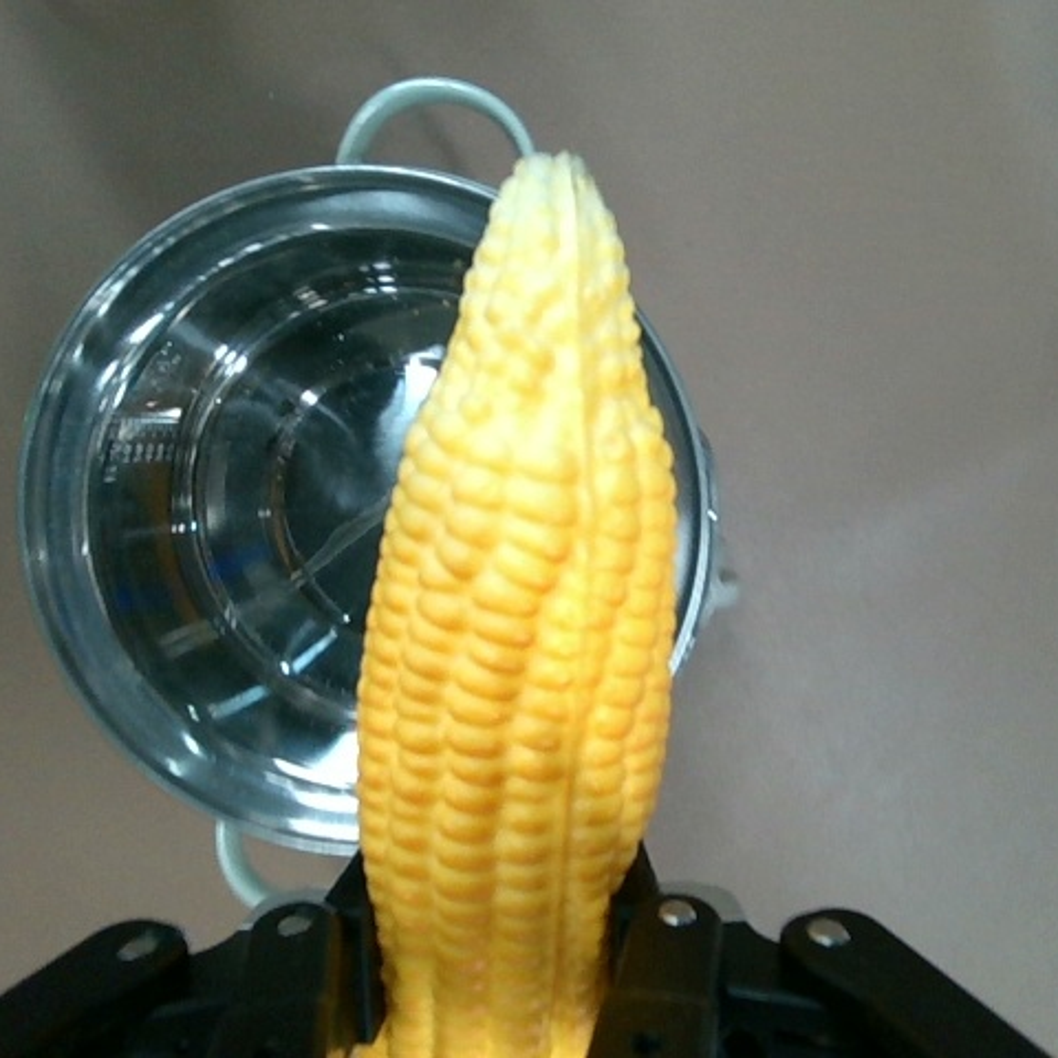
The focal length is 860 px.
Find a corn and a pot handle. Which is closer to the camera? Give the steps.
Corn: at (519, 640), depth ≈ 10.4 cm
Pot handle: at (415, 93), depth ≈ 29.4 cm
Comparison: 10.4 < 29.4
Answer: corn
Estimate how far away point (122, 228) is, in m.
0.414
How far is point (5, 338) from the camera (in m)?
0.418
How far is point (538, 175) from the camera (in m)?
0.108
